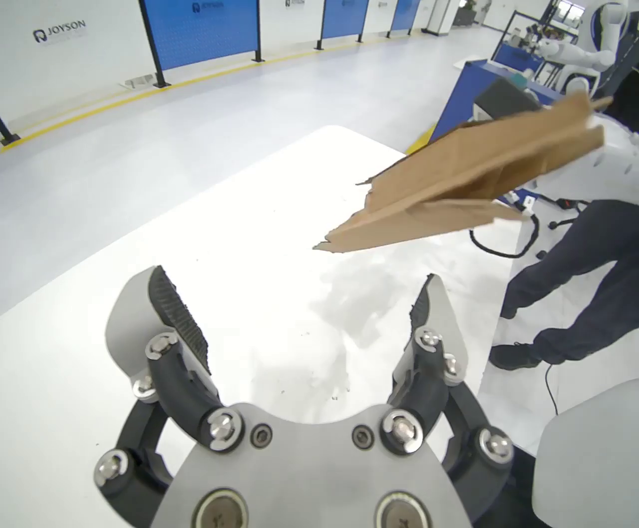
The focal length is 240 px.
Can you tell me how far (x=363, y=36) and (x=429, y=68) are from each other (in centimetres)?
152.5

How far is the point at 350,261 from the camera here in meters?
0.43

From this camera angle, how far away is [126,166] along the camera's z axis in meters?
1.52

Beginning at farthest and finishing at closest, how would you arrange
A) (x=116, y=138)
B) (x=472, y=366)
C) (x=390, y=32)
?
(x=390, y=32)
(x=116, y=138)
(x=472, y=366)

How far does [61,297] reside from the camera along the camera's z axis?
0.33 m

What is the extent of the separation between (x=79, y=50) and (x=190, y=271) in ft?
8.70

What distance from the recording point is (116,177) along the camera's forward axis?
1.45 m

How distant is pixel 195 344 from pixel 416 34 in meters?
7.92

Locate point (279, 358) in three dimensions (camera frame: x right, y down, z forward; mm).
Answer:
(-41, 121, 321)

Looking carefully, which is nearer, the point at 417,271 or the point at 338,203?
the point at 417,271

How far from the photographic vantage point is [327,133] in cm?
69.4

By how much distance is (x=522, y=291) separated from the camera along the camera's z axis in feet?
3.29

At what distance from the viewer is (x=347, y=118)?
2.26 meters

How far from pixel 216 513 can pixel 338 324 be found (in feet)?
1.06

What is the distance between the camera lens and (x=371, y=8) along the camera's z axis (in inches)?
149.24

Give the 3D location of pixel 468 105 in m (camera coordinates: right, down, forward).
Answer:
(0.751, -0.772, 1.080)

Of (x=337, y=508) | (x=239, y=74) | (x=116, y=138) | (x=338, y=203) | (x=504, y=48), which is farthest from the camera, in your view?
(x=239, y=74)

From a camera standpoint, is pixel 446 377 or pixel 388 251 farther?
pixel 388 251

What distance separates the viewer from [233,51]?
266.9cm

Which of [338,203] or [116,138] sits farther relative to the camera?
[116,138]

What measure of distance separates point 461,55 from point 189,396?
6813 millimetres

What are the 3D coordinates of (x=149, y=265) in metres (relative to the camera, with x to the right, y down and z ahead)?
(-0.259, -0.006, 0.378)

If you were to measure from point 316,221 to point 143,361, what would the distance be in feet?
1.41
